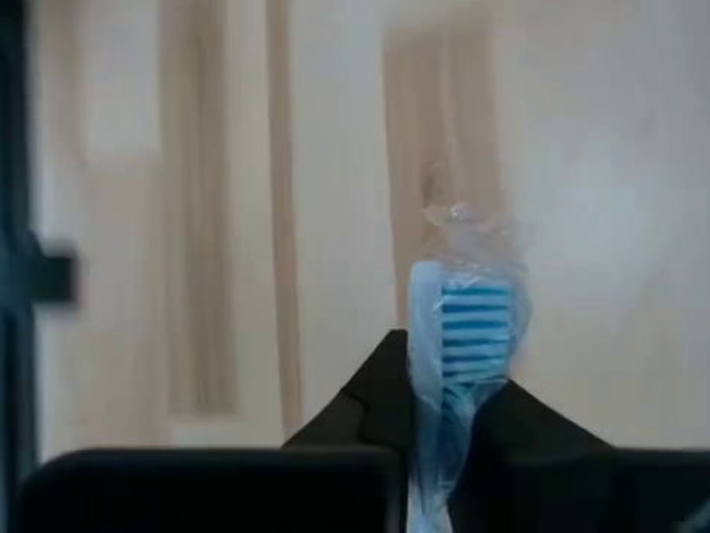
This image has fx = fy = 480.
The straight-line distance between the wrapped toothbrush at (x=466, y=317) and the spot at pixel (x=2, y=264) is 7.5 in.
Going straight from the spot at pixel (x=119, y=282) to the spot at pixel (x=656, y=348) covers 7.7 in.
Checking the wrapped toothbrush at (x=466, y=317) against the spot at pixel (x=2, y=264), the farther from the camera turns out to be the spot at pixel (x=2, y=264).
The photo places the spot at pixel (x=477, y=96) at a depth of 6.6 in.
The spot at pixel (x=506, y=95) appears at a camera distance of 6.5 in.
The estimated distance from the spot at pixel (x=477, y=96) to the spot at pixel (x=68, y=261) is 6.5 in.
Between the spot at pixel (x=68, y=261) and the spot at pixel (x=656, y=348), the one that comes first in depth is the spot at pixel (x=656, y=348).
